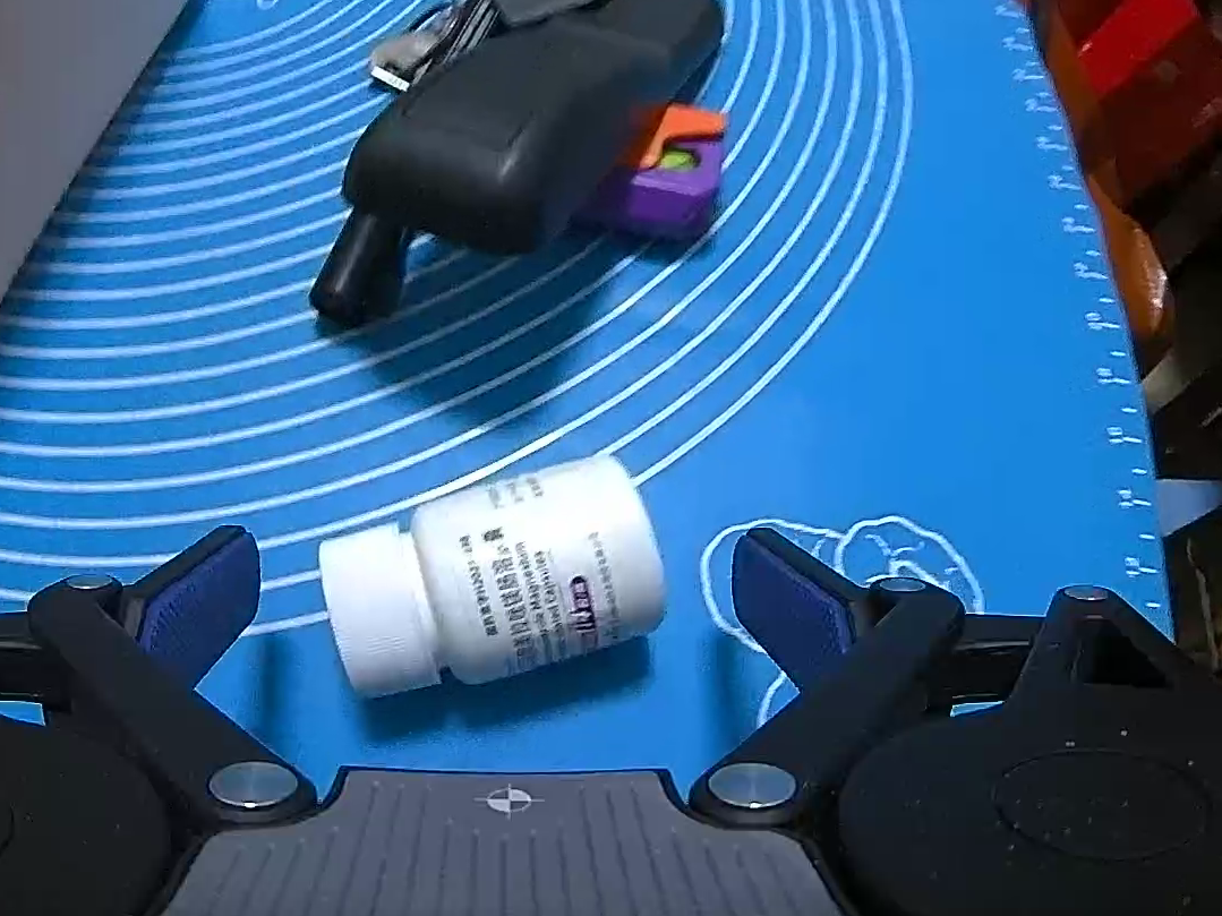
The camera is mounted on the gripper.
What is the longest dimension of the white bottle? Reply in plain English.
Somewhere around 60 mm.

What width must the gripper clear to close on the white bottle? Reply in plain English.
About 36 mm.

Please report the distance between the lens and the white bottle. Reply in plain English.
It's roughly 146 mm from the lens.

